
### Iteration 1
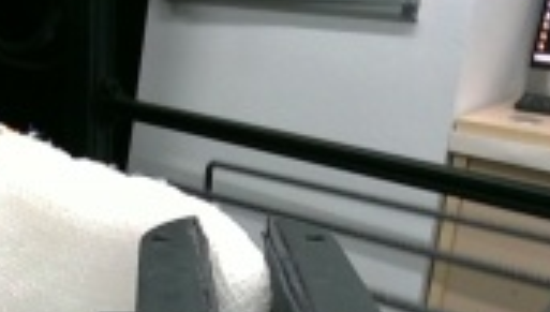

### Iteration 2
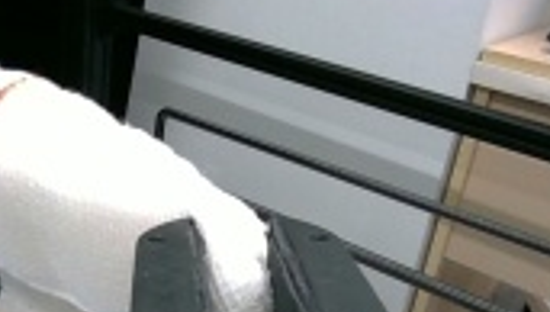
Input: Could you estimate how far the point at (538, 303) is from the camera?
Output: 6.0 ft
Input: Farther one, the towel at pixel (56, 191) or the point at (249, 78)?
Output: The point at (249, 78)
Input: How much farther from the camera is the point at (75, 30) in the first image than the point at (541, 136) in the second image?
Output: 1.7 ft
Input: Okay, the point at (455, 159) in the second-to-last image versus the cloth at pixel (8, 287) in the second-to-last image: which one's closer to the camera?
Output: The cloth at pixel (8, 287) in the second-to-last image
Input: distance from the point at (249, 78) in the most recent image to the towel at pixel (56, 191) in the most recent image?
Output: 5.0 ft
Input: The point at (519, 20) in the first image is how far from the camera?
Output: 5.3 ft
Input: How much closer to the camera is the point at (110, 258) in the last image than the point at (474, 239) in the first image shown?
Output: 4.4 ft
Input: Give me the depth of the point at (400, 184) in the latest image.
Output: 4.8 ft
